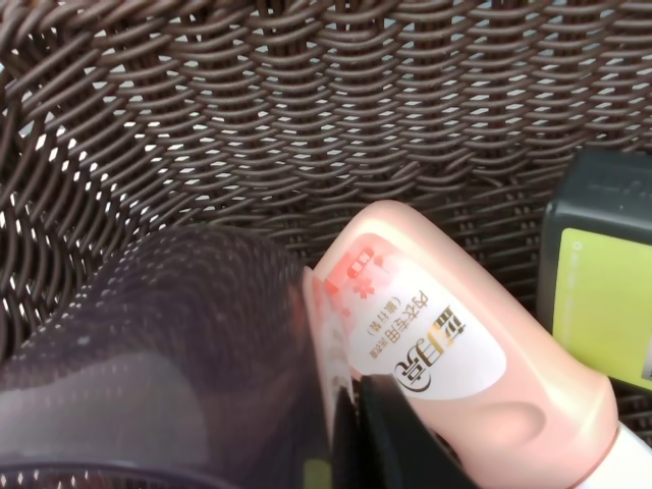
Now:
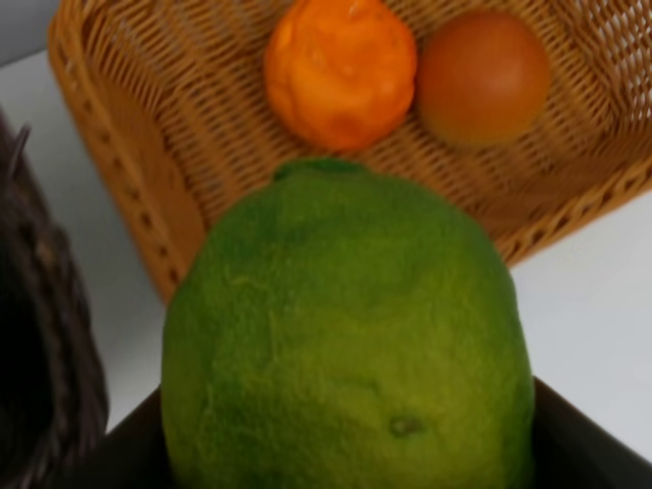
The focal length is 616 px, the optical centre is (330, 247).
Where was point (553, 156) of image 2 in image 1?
out of view
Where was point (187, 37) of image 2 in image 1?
out of view
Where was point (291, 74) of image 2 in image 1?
out of view
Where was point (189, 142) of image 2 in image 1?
out of view
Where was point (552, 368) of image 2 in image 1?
out of view
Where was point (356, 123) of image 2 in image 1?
out of view
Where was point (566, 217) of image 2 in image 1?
out of view
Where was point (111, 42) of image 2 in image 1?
out of view
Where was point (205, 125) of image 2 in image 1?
out of view
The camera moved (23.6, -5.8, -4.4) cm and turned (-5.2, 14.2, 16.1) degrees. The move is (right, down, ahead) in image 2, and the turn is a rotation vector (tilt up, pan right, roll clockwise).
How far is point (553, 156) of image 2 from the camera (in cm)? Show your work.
In image 1: out of view, so can't triangulate
Estimated depth ≈ 33.2 cm
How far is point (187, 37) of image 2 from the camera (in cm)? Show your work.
In image 1: out of view, so can't triangulate
Estimated depth ≈ 31.4 cm
